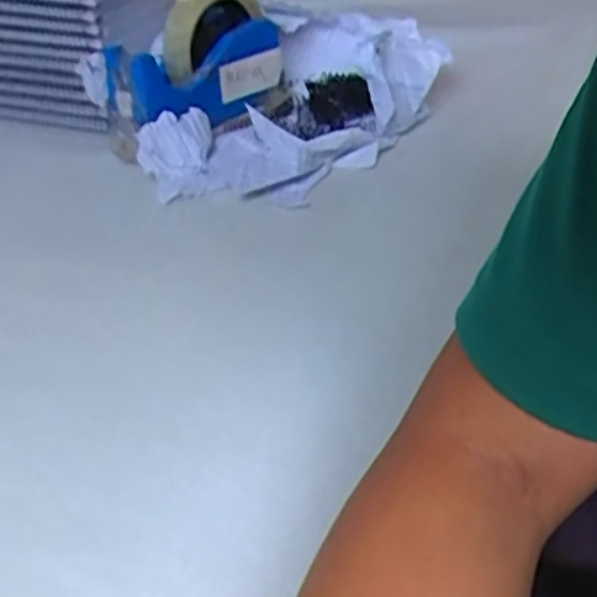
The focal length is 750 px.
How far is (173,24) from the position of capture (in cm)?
60.4

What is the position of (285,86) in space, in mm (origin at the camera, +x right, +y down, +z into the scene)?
(-12, -190, 686)

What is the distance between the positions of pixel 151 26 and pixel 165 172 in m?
0.166

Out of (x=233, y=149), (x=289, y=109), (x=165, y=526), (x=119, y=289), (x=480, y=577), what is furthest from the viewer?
(x=289, y=109)

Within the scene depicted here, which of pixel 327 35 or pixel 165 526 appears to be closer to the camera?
pixel 165 526

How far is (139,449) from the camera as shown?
382 mm

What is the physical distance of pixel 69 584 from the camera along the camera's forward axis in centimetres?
31.2

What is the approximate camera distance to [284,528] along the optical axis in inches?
12.81

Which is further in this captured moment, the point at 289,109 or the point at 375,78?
the point at 289,109

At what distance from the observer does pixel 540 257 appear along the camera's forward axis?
0.262 meters

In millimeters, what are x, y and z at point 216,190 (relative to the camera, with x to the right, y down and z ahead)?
(-62, -81, 569)

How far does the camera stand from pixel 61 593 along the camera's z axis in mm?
309

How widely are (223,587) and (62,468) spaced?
0.113 meters

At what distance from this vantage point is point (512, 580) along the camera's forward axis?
0.847 ft

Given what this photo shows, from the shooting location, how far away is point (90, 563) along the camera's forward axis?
0.320 metres

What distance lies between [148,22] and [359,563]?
0.551 meters

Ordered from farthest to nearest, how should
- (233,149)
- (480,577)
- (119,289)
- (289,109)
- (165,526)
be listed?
(289,109) → (233,149) → (119,289) → (165,526) → (480,577)

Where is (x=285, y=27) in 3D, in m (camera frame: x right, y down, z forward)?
(-0.012, -0.239, 0.676)

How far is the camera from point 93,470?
36.6 centimetres

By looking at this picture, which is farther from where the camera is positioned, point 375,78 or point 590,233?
point 375,78

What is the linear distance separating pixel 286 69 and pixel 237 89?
0.061m

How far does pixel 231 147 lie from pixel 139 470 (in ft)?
1.027

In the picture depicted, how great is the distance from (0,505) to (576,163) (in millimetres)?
289
